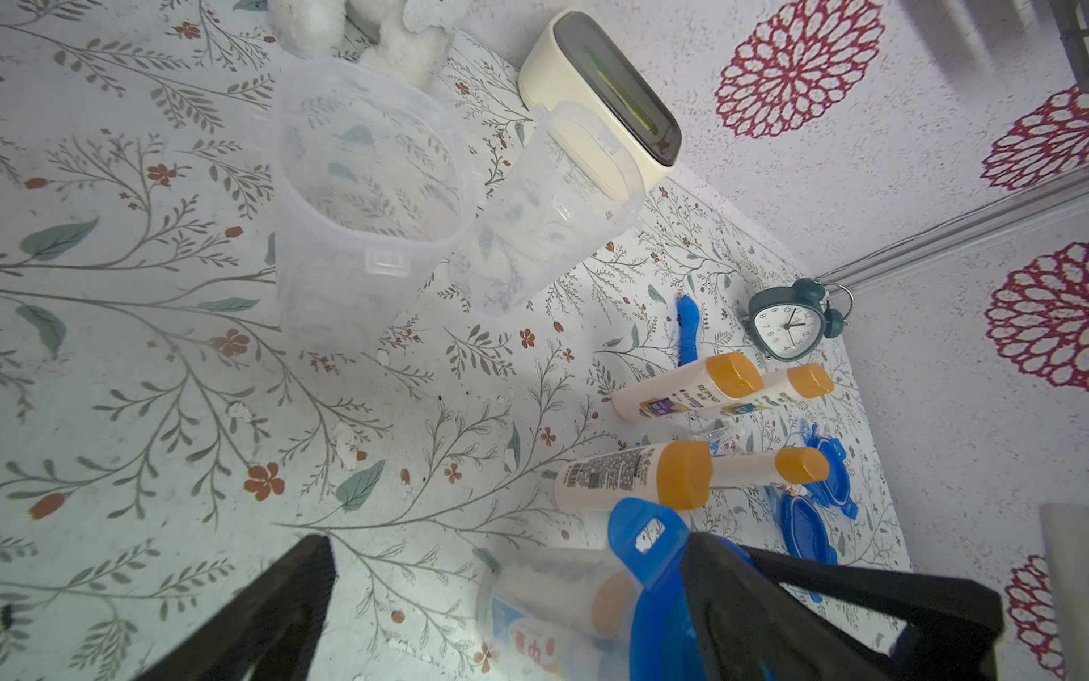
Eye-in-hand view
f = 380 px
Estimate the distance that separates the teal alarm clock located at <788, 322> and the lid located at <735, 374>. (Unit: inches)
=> It comes to 12.2in.
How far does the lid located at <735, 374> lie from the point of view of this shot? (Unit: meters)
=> 0.280m, roughly.
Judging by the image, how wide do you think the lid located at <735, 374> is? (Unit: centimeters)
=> Looks like 3.3cm.
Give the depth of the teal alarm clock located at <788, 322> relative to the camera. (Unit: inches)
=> Roughly 20.0in from the viewpoint.
